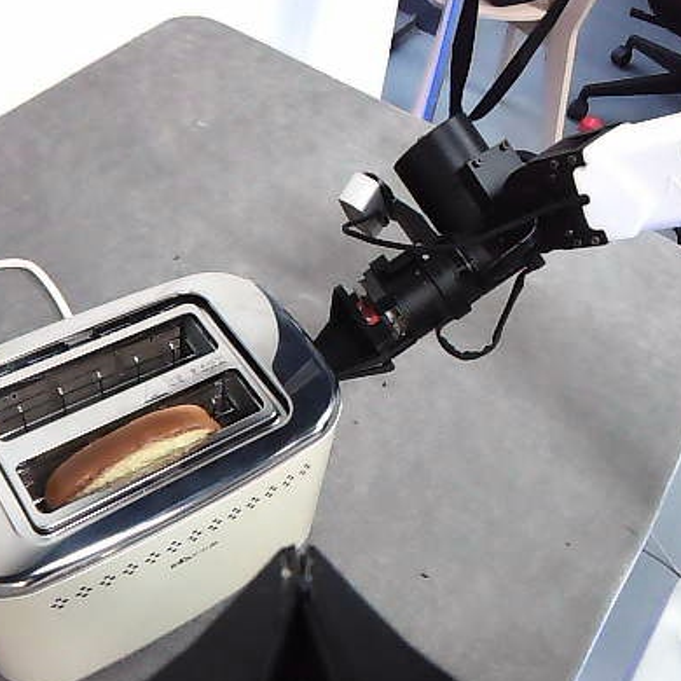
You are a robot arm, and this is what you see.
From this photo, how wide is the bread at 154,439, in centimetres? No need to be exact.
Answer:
Around 3 centimetres, I'd say.
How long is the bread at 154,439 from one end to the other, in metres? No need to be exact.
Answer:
It comes to about 0.10 metres.
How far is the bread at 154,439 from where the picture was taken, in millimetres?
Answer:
Depth: 432 millimetres.
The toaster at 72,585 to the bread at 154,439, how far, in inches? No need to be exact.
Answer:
About 3 inches apart.
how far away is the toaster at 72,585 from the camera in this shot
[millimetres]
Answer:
Somewhere near 407 millimetres.
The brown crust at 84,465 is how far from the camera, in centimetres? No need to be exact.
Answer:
42 centimetres.
